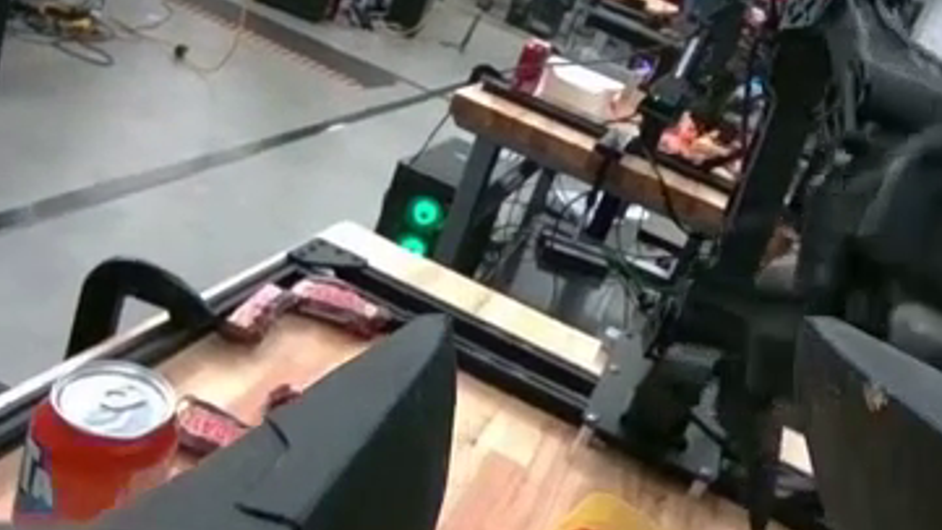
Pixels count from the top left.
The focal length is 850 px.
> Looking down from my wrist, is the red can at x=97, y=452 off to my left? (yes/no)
yes
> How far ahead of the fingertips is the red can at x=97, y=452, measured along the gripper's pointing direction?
8.8 in
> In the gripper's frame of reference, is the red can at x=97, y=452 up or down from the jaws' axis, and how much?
down 6.9 in
